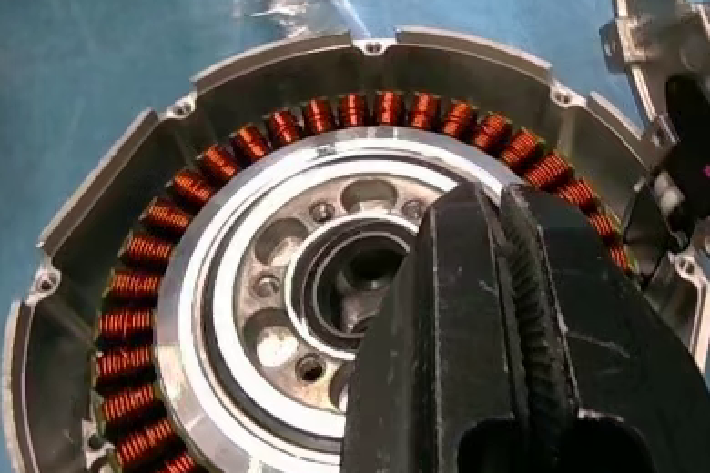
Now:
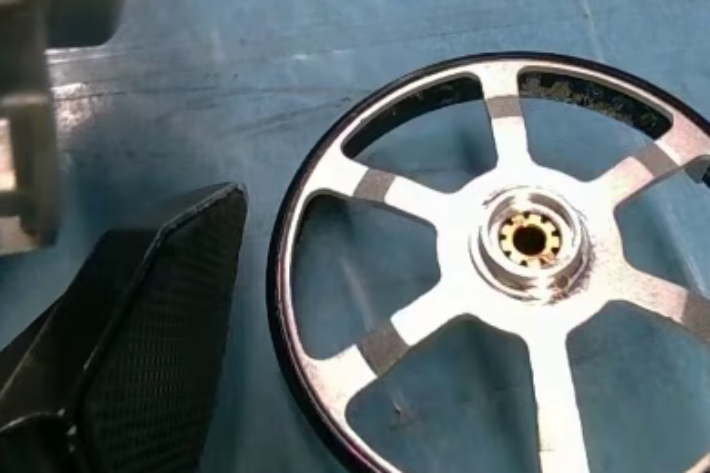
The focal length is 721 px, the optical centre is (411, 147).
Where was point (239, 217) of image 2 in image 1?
on the gripper
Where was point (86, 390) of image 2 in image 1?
on the gripper
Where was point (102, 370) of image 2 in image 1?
on the gripper
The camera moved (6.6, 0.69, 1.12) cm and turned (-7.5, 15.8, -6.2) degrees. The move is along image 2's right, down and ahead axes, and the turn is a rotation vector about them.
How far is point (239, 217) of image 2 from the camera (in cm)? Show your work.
Match in image 1: it moves with the camera, so can't triangulate
Depth ~ 10.5 cm
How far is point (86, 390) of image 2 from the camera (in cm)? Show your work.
Match in image 1: it moves with the camera, so can't triangulate
Depth ~ 6.0 cm
